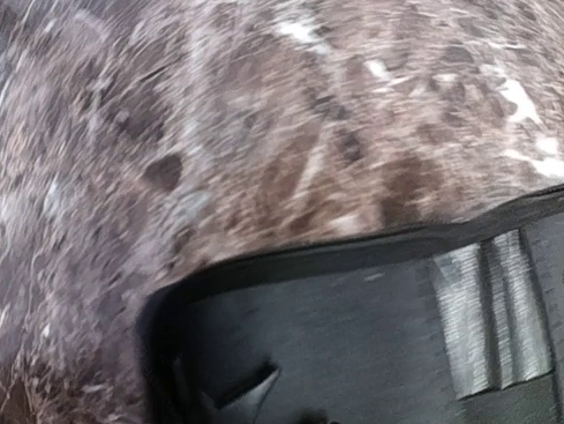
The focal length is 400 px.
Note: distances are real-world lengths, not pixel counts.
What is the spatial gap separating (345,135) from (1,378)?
172 millimetres

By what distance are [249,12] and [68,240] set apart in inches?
4.84

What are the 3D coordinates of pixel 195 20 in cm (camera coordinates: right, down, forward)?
(-3.8, -8.8, 16.3)

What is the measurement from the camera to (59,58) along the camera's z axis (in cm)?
17.6

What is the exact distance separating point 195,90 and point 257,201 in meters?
0.06

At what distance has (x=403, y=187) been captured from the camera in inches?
4.92

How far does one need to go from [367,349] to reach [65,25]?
219 millimetres

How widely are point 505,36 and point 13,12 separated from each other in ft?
0.95

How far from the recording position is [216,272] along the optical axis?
4.90 inches

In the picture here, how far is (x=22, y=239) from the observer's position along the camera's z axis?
0.480 feet

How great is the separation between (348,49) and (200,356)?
123 mm

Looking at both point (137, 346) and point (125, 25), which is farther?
point (125, 25)

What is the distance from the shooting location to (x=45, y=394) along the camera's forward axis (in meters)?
0.12

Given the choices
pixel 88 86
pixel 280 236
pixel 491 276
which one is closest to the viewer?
pixel 491 276

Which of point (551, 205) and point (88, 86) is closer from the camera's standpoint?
point (551, 205)

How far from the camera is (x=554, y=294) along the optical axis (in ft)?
0.33

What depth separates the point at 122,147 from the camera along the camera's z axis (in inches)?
5.87

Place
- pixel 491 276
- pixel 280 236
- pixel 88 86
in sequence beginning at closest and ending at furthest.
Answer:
pixel 491 276, pixel 280 236, pixel 88 86

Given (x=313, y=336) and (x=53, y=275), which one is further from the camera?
(x=53, y=275)

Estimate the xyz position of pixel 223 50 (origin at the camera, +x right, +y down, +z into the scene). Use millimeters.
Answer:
(-23, -67, 154)

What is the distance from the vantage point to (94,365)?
12.5 cm

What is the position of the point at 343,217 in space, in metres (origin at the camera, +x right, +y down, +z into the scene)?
(0.019, 0.002, 0.125)

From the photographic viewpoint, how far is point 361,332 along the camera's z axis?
10.8cm
